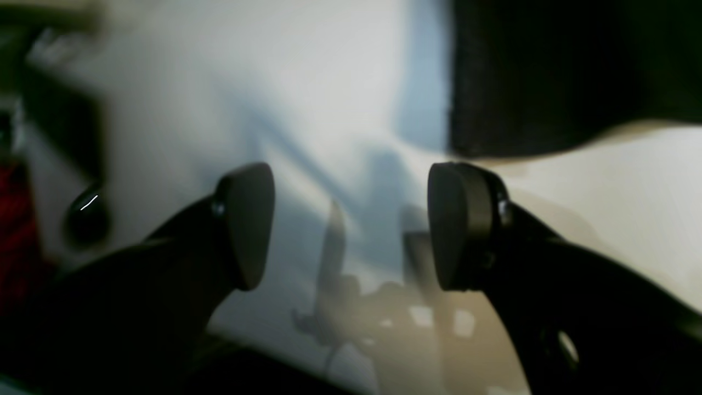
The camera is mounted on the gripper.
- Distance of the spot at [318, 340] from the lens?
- 21 cm
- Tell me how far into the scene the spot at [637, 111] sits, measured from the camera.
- 10 cm
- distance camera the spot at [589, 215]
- 11 cm
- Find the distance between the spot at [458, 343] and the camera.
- 15 cm
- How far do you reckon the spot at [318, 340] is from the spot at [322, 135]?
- 14 cm
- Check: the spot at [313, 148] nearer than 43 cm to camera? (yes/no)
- yes
